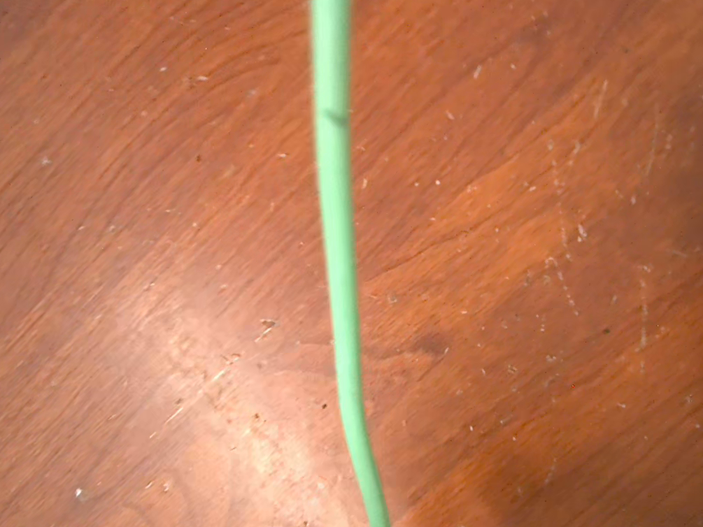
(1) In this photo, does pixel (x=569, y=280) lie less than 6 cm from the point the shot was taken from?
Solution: no
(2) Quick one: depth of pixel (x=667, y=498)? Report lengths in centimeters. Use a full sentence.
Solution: Pixel (x=667, y=498) appears at a camera distance of 12.6 cm.
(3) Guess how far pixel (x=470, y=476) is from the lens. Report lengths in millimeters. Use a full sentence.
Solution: In this image, the depth of pixel (x=470, y=476) is roughly 136 mm.
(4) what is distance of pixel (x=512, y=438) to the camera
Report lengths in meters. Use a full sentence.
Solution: Pixel (x=512, y=438) appears at a camera distance of 0.135 m.
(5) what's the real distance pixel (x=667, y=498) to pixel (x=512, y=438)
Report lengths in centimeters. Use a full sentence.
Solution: A straight line from pixel (x=667, y=498) to pixel (x=512, y=438) would be 4.8 cm long.
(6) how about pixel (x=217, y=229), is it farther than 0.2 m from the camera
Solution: no
